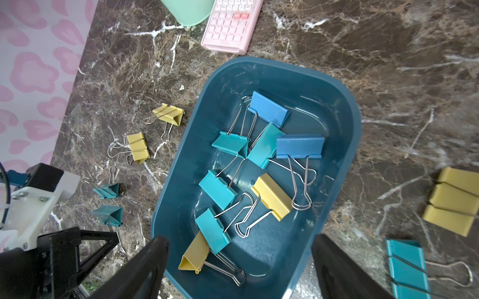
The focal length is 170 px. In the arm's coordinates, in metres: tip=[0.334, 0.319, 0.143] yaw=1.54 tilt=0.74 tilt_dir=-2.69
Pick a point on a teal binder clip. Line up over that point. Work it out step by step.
Teal binder clip: at (263, 147)
Where the gripper would land: (275, 213)
Error right in the picture ~ -0.012 m
Error up in the picture ~ 0.074 m
Picture right, in the arm's axes = (cos(yaw), sin(yaw)) = (cos(1.54), sin(1.54)) = (0.031, 1.000)
Picture up, in the arm's axes = (-sin(yaw), cos(yaw)) = (-1.000, 0.031)
Move = error right * picture right + error up * picture up = -0.012 * (0.031, 1.000) + 0.074 * (-1.000, 0.031) = (-0.074, -0.010) m
New position = tip + move = (0.334, 0.319) + (-0.074, -0.010) = (0.260, 0.309) m
Distance to move = sqrt((-0.074)**2 + (-0.010)**2) = 0.075 m
Lined up already (within 0.02 m)? 0.075 >= 0.02, so no
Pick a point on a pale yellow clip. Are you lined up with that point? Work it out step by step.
Pale yellow clip: at (168, 113)
Where the gripper would land: (275, 213)
Error right in the picture ~ -0.171 m
Error up in the picture ~ 0.137 m
Picture right, in the arm's axes = (cos(yaw), sin(yaw)) = (cos(1.54), sin(1.54)) = (0.031, 1.000)
Picture up, in the arm's axes = (-sin(yaw), cos(yaw)) = (-1.000, 0.031)
Move = error right * picture right + error up * picture up = -0.171 * (0.031, 1.000) + 0.137 * (-1.000, 0.031) = (-0.142, -0.167) m
New position = tip + move = (0.334, 0.319) + (-0.142, -0.167) = (0.192, 0.152) m
Distance to move = sqrt((-0.142)**2 + (-0.167)**2) = 0.219 m
Lined up (within 0.02 m)? 0.219 >= 0.02, so no
